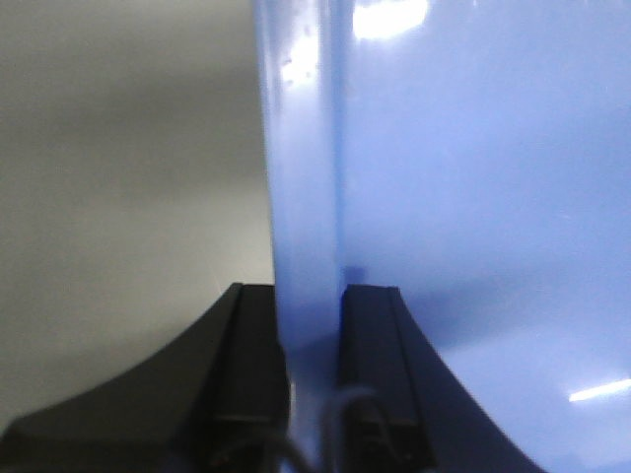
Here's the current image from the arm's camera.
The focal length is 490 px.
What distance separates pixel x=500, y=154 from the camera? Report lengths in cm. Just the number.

12.4

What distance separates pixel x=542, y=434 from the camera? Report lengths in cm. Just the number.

15.3

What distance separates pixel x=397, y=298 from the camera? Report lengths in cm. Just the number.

10.4

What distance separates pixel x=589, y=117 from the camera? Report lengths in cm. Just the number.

12.3

